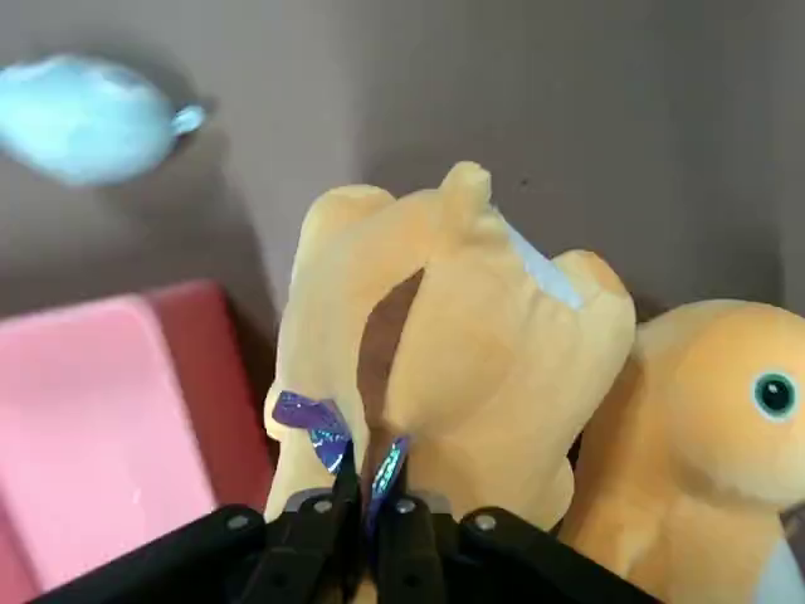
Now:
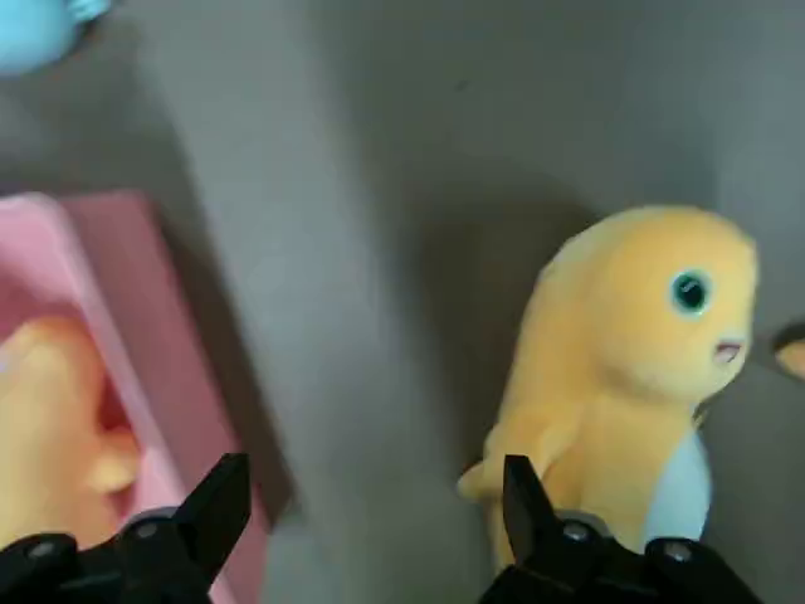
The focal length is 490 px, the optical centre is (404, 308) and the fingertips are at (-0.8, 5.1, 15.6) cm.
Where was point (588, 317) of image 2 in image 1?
[664, 415]
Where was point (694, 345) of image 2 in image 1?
[782, 449]
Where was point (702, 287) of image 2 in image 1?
[789, 388]
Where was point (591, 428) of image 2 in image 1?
[672, 533]
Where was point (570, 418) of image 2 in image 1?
[649, 521]
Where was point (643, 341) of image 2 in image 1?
[726, 444]
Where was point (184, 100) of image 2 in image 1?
[262, 196]
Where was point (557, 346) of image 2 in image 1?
[632, 444]
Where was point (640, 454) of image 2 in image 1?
[728, 566]
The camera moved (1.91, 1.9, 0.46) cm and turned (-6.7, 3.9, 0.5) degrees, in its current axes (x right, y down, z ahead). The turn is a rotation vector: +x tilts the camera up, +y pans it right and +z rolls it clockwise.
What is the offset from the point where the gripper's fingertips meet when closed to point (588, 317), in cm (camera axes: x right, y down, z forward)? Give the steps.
In image 1: (664, 415)
Lens distortion: small
Corrected for the turn = (664, 415) rotated by (6.7, -3.9, -0.5) degrees = (619, 352)
Shift in y = 352 - 317 = 35 px
Pixels from centre = 352 - 308 = 44 px
Depth = (focal length * move down - pixels from centre * move ahead) / shift = (490 * 1.9 - 44 * 0.46) / 35 = (931 - 20.24) / 35 = 910.76 / 35 = 26.0 cm
Right of the camera = (x - centre x) * depth / focal length = (588 - 404) * 26.0 / 490 = 9.8 cm
Down from the camera = (y - centre y) * depth / focal length = (317 - 308) * 26.0 / 490 = 0.5 cm
From the fingertips = (right, down, depth) - fingertips = (9.8, 0.5, 26.0) - (-0.8, 5.1, 15.6) = (10.6, -4.6, 10.4) cm
Is that point where the fingertips would close? no
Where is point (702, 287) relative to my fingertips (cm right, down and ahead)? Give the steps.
In image 1: (789, 388)
Lens distortion: small
Corrected for the turn = (789, 388) rotated by (6.7, -3.9, -0.5) degrees = (734, 325)
Shift in y = 325 - 287 = 38 px
Pixels from centre = 325 - 308 = 17 px
Depth = (focal length * move down - pixels from centre * move ahead) / shift = (490 * 1.9 - 17 * 0.46) / 38 = (931 - 7.82) / 38 = 923.18 / 38 = 24.3 cm
Right of the camera = (x - centre x) * depth / focal length = (702 - 404) * 24.3 / 490 = 14.8 cm
Down from the camera = (y - centre y) * depth / focal length = (287 - 308) * 24.3 / 490 = -1.0 cm
From the fingertips = (right, down, depth) - fingertips = (14.8, -1.0, 24.3) - (-0.8, 5.1, 15.6) = (15.6, -6.1, 8.7) cm
Is that point where the fingertips would close? no
